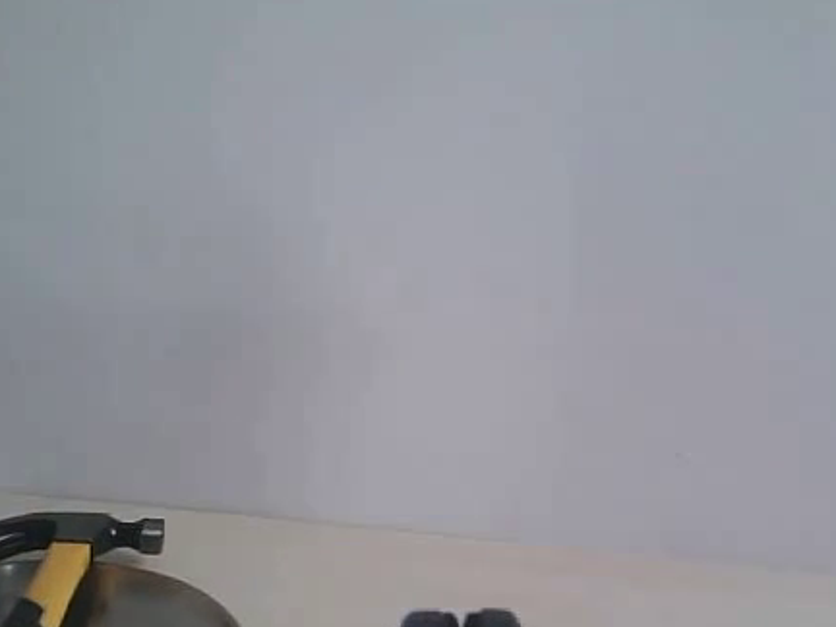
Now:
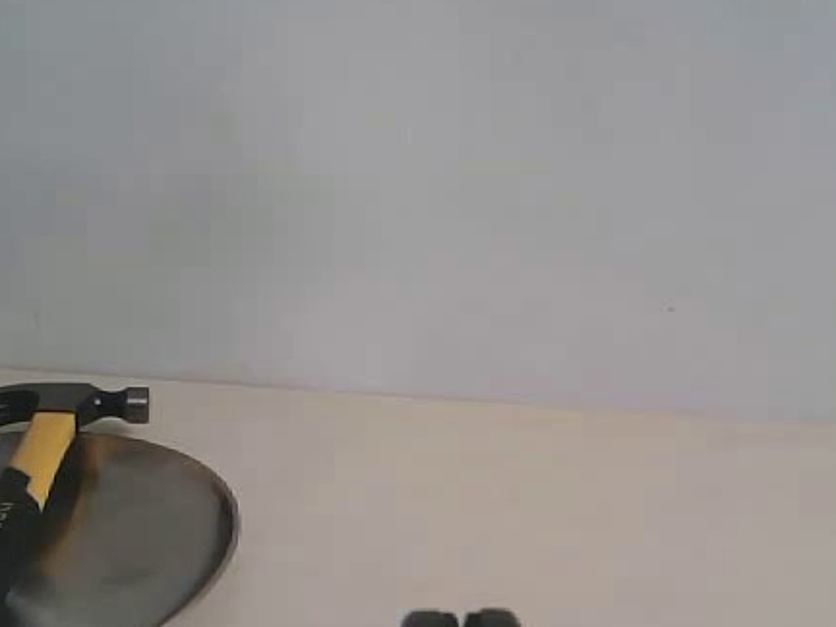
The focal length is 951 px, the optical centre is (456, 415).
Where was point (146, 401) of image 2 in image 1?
[161, 533]
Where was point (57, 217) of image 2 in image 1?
[87, 352]
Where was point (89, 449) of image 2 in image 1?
[102, 580]
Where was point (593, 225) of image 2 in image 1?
[602, 372]
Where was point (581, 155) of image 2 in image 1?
[591, 307]
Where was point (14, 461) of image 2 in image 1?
[28, 591]
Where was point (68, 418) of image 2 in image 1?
[84, 549]
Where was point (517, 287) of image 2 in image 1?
[528, 428]
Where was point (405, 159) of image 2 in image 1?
[423, 306]
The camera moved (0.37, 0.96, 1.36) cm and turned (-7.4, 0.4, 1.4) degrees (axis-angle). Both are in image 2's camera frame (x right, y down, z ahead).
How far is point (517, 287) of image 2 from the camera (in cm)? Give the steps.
Match in image 1: (528, 428)
Lens distortion: small
Without the rotation = (528, 428) rotated by (7.4, -0.4, -1.4) degrees = (521, 303)
Disparity in y = 303 - 287 = 16 px
Pixels from centre = 303 - 415 = -112 px
Depth = (focal length * move down - pixels from centre * move ahead) / disparity = (951 * 0.96 - (-112) * 1.36) / 16 = (912.96 - (-152.32)) / 16 = 1065.28 / 16 = 66.6 cm
